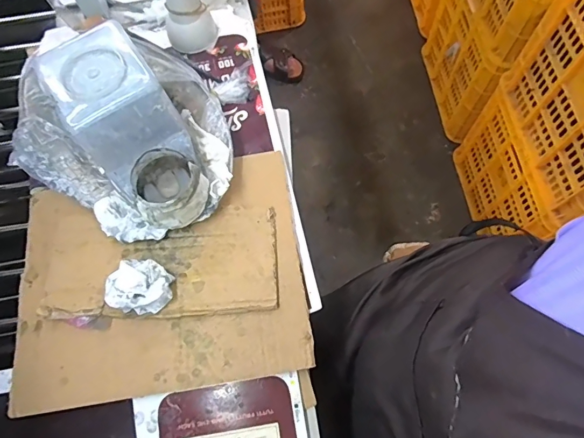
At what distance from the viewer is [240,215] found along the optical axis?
0.481m

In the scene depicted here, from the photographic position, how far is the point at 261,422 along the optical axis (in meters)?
0.421

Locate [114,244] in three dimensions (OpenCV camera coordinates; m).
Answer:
(-0.206, 0.030, 0.478)

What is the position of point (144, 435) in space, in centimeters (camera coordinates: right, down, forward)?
(-15.2, 22.2, 42.3)

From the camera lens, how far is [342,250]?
1309mm

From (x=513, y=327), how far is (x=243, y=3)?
0.587 m

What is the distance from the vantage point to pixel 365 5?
65.41 inches

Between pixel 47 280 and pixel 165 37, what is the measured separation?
1.225ft

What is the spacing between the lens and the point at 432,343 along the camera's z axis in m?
0.396

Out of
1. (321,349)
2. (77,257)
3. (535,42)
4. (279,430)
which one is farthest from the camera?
(535,42)

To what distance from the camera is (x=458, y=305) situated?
39.6 centimetres

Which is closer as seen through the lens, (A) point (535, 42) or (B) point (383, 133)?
(A) point (535, 42)

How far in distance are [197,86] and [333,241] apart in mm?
861

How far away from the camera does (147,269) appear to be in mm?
442

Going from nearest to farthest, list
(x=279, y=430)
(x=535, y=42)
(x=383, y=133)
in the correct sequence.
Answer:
(x=279, y=430) < (x=535, y=42) < (x=383, y=133)

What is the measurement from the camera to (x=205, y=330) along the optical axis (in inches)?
17.32

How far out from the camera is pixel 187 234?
0.479 meters

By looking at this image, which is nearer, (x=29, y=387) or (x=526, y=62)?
(x=29, y=387)

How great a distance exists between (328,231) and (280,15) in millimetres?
868

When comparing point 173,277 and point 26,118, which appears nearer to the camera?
point 173,277

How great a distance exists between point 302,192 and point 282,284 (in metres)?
0.928

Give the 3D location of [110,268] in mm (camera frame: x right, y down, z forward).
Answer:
(-205, 56, 464)

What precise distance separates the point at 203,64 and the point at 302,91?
3.192 ft
